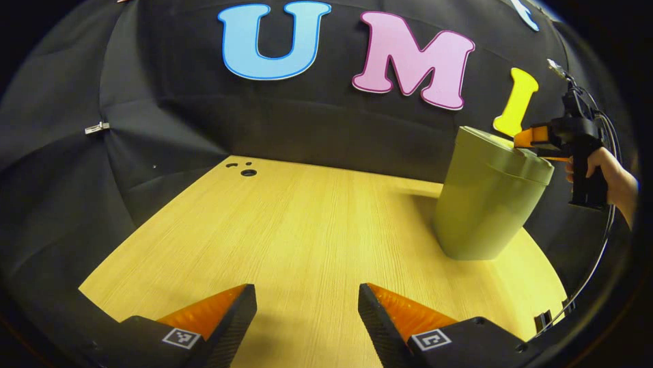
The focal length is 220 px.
Q: Give me the range from the camera to the desk at (292,240).
a) 22.1 centimetres
b) 81.7 centimetres
c) 156.9 centimetres
d) 42.5 centimetres
A: d
Q: Give me the range from the camera to the surface at (223,81).
a) 55.8 centimetres
b) 29.6 centimetres
c) 105.2 centimetres
d) 15.7 centimetres
A: a
Q: Which one's further back, the surface at (272,264) or the surface at (242,94)?
a) the surface at (272,264)
b) the surface at (242,94)
A: b
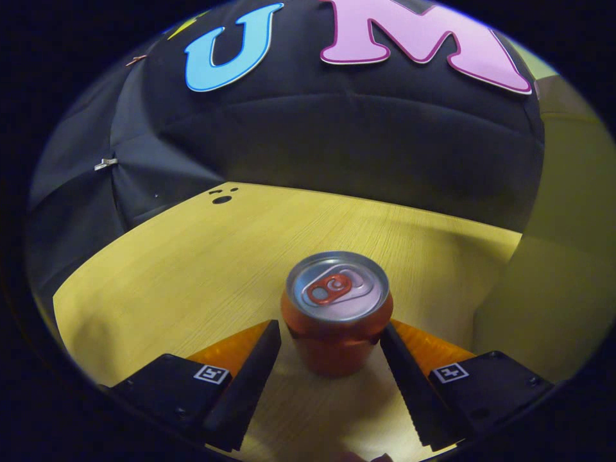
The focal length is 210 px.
Q: Give me the range from the camera to the pop can at (336,311).
a) 8.3 centimetres
b) 4.2 centimetres
A: a
Q: Give me the range from the camera to the surface at (438,319).
a) 34.3 centimetres
b) 16.8 centimetres
c) 70.0 centimetres
A: b
Q: Which one's further back, the surface at (294,291) or the surface at (321,106)?
a) the surface at (294,291)
b) the surface at (321,106)
A: b
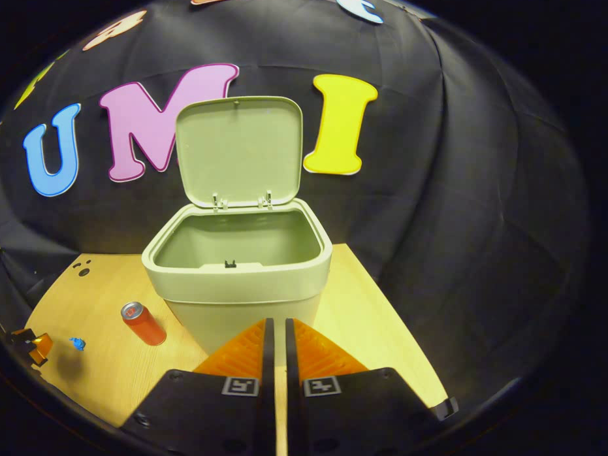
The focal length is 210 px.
Q: Give me the range from the camera to the bin at (239,277).
a) 16.8 centimetres
b) 8.4 centimetres
A: a
Q: Give me the range from the camera to the surface at (320,325).
a) 85.6 centimetres
b) 40.4 centimetres
A: b
Q: Which one's further back, the surface at (132,176) or the can at (143,323)?
a) the can at (143,323)
b) the surface at (132,176)
A: b
